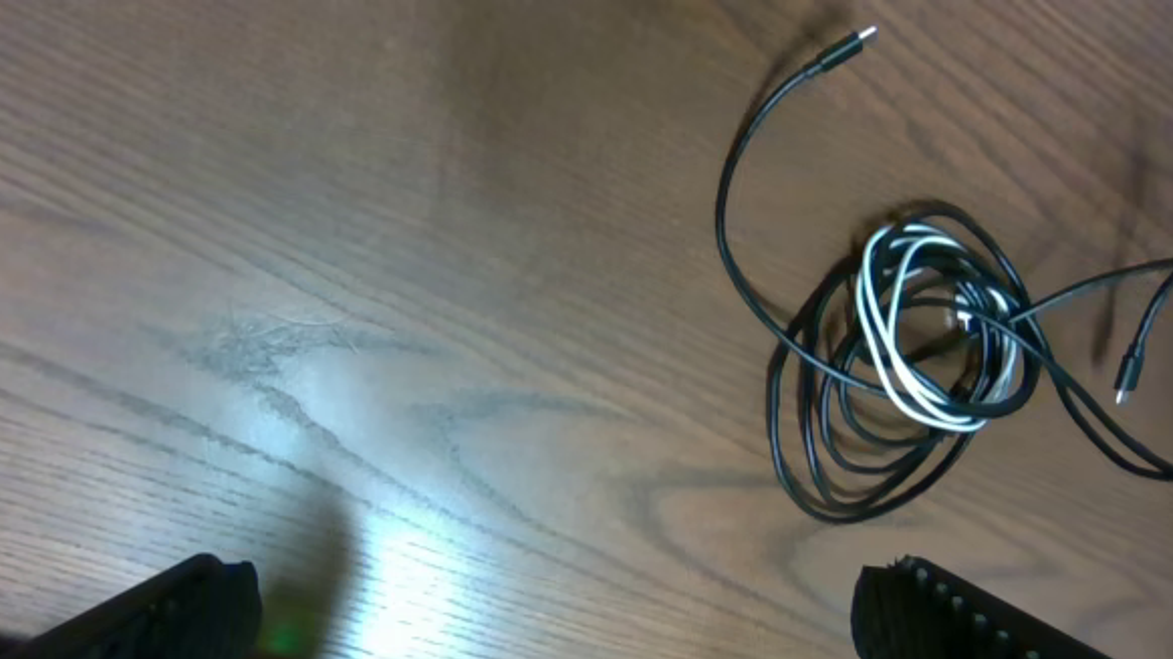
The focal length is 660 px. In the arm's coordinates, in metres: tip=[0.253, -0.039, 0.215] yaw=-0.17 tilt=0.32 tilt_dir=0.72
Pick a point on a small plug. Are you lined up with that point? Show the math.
Small plug: pixel (1131, 363)
Going straight down, the gripper lands at: (461, 337)
Error right in the image: about 0.379 m
Error up in the image: about -0.020 m
Image right, in the arm's axes = (cos(yaw), sin(yaw)) = (cos(-0.17), sin(-0.17)) = (0.986, -0.169)
Image up, in the arm's axes = (-sin(yaw), cos(yaw)) = (0.169, 0.986)
Move = error right * image right + error up * image up = 0.379 * (0.986, -0.169) + (-0.020) * (0.169, 0.986) = (0.370, -0.084) m
Target = tip + move = (0.253, -0.039) + (0.370, -0.084) = (0.623, -0.123) m
Distance to move = sqrt(0.370^2 + (-0.084)^2) = 0.379 m
Lined up (within 0.02 m)? 0.379 >= 0.02, so no
